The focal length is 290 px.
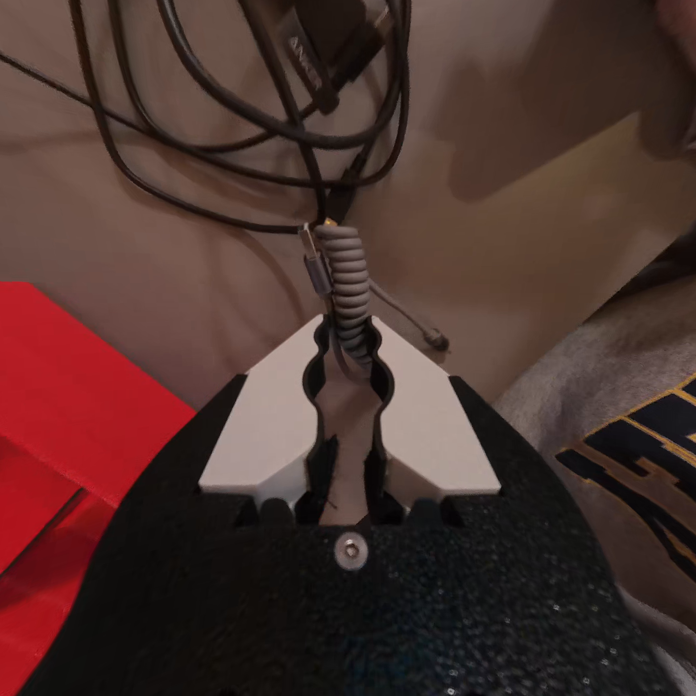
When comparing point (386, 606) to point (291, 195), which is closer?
point (386, 606)

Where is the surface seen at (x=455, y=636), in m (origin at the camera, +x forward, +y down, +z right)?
(0.041, 0.040, 0.015)

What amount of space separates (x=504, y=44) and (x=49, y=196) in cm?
30.3

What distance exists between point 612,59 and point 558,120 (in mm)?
39

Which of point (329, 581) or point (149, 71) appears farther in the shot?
point (149, 71)

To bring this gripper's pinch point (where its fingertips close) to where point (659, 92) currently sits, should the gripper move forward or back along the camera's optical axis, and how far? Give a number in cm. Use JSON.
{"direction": "forward", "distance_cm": 2.5}

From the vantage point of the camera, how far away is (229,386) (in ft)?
0.294

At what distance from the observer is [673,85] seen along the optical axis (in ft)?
0.576

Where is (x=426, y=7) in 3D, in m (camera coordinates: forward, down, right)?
(0.166, -0.193, 0.045)

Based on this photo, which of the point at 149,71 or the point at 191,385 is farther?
the point at 191,385

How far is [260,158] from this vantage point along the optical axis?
0.621 feet

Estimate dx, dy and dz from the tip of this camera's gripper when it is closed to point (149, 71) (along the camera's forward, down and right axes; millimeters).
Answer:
(23, -150, -119)

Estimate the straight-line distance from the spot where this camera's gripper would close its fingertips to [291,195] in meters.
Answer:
0.105

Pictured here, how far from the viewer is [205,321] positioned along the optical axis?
223 mm

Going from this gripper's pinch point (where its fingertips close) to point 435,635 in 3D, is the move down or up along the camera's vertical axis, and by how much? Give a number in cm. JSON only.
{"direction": "down", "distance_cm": 5.6}

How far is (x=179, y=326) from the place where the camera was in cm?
22.4

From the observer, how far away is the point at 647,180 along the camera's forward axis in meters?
0.191

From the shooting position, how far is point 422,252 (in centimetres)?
20.7

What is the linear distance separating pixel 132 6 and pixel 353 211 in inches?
6.51

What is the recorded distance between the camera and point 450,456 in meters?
0.070

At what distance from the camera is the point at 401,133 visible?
0.562 feet

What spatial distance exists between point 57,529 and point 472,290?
424 mm

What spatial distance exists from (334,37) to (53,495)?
1.380 ft

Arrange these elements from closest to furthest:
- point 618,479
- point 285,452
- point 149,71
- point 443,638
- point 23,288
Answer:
point 443,638 → point 285,452 → point 149,71 → point 23,288 → point 618,479

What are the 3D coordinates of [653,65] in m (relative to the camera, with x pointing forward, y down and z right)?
(0.173, -0.167, 0.180)

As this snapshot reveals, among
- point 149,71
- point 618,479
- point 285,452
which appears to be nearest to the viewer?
point 285,452

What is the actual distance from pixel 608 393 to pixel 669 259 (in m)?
0.154
